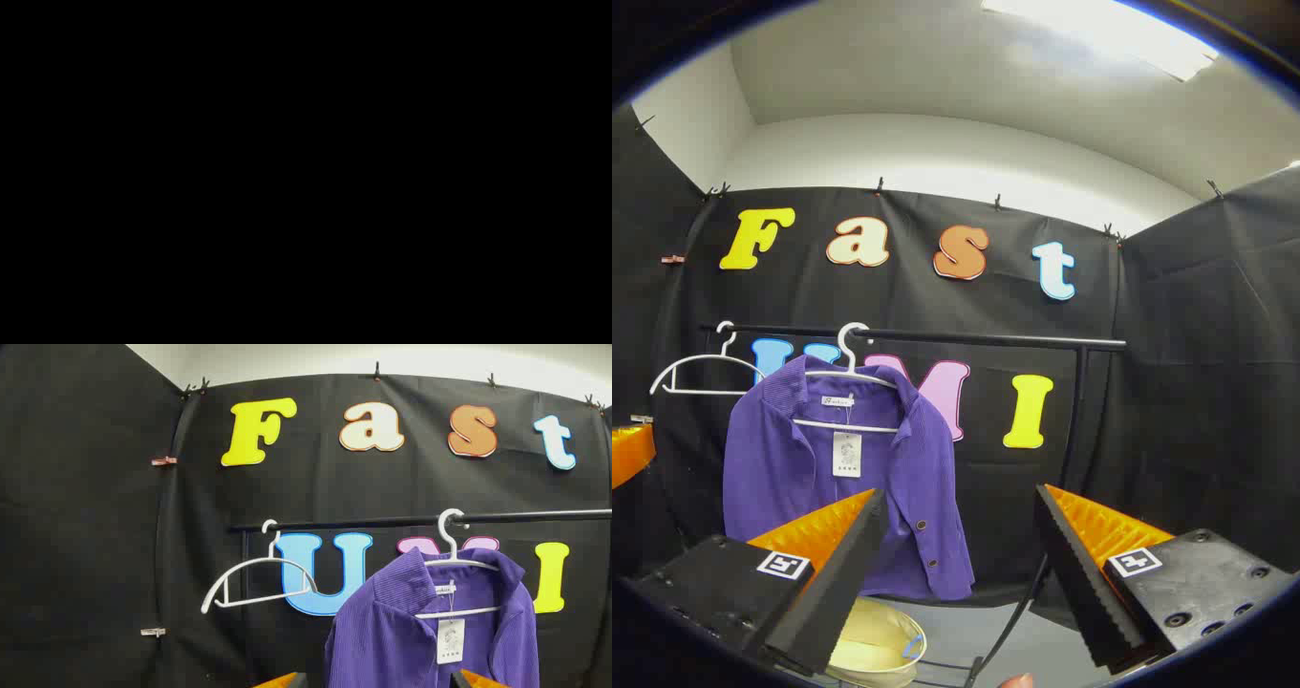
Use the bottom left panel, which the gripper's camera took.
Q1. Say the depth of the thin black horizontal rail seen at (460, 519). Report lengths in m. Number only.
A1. 0.44

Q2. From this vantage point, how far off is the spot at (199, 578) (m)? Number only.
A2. 1.07

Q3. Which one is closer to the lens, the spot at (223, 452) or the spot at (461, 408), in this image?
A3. spot at (461, 408)

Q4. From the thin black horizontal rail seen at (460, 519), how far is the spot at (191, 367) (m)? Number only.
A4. 1.68

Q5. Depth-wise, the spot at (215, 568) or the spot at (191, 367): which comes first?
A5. spot at (215, 568)

